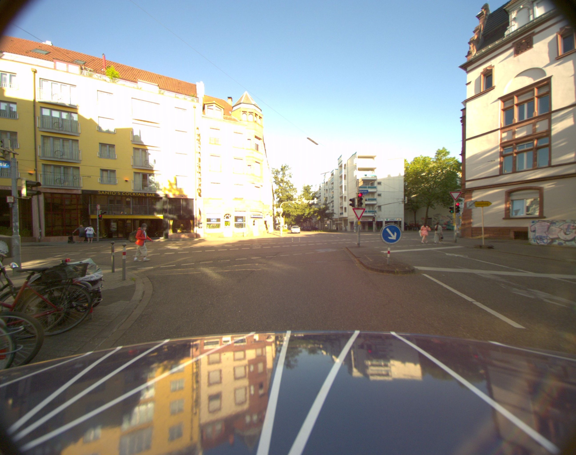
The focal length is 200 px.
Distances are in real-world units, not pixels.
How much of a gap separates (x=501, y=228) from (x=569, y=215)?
12.0 ft

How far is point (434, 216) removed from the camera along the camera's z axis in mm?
55670

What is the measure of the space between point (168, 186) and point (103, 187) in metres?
5.95

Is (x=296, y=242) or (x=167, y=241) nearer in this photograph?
(x=296, y=242)

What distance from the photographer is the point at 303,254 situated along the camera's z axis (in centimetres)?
1105

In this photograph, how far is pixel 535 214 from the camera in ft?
53.3

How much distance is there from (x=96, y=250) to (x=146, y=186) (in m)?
11.8

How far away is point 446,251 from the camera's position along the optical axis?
11945mm

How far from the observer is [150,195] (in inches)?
908

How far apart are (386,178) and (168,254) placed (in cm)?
4872

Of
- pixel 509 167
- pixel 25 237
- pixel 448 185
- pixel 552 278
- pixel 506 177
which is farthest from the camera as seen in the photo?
pixel 448 185

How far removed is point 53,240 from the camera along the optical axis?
1993 cm

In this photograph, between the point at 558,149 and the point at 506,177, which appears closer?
the point at 558,149

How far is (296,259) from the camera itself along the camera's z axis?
9.26m

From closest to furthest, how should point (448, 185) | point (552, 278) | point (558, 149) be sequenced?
point (552, 278) < point (558, 149) < point (448, 185)

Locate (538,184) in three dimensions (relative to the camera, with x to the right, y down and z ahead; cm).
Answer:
(1939, -349, 1572)

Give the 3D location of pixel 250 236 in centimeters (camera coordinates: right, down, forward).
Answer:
(-545, 92, 2834)

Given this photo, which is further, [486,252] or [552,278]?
[486,252]

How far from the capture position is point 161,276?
6.72m

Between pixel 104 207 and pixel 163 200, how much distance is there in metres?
5.61

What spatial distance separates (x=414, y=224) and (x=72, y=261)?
230ft

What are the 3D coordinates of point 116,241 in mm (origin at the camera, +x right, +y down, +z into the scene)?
(-18332, 1285, 21434)

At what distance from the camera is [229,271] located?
7333 mm
